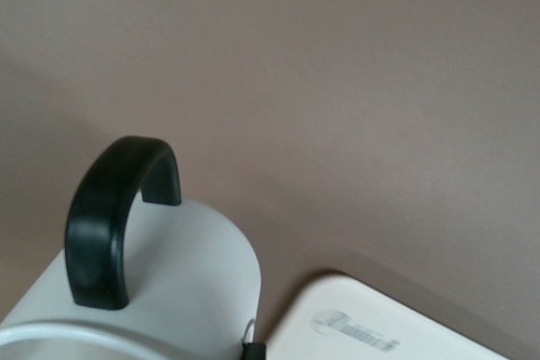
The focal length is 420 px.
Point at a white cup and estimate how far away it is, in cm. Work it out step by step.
Location: (192, 276)
Edge pixels: (6, 318), (241, 346)
Apparent size = sqrt((241 - 6)^2 + (346 - 318)^2) = 237 px
Physical size: about 7.4 cm
Depth = focal length * physical size / apparent size = 420 * 7.4 / 237 = 13.1 cm
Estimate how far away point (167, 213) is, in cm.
15.9
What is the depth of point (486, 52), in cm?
32.2
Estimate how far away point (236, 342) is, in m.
0.146
